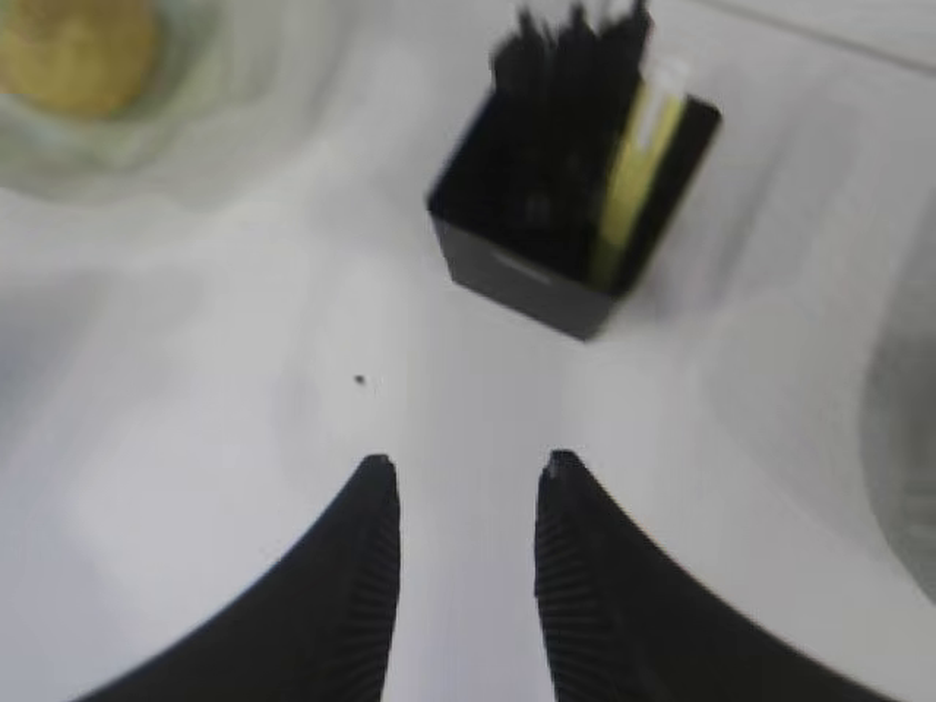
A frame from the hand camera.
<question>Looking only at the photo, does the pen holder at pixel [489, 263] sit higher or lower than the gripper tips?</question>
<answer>higher</answer>
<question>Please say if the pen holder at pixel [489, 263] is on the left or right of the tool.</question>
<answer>right</answer>
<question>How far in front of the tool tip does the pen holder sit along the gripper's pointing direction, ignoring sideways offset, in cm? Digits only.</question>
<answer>14.7</answer>
